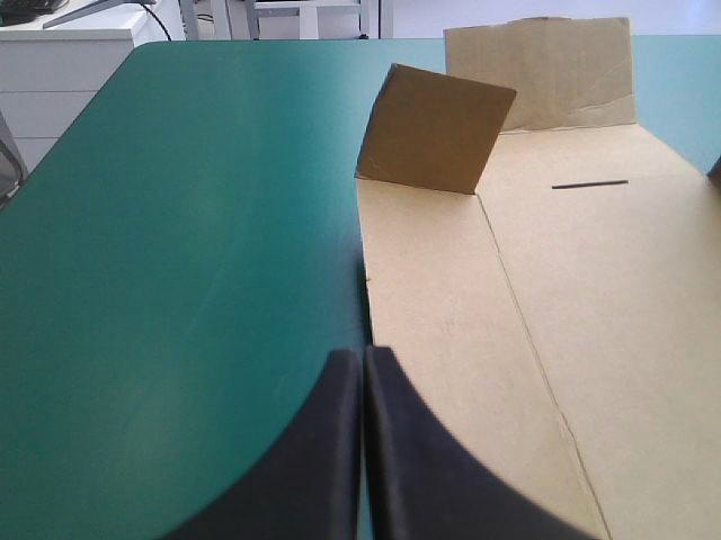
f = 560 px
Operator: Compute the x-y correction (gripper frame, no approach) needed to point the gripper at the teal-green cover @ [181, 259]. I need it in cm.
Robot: Left 12.3cm, then down 8.1cm.
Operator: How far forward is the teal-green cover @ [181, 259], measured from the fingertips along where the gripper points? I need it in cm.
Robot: 26.9cm.
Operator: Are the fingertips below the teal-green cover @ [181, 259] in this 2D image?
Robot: Yes.
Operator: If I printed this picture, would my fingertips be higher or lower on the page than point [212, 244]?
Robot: Lower.
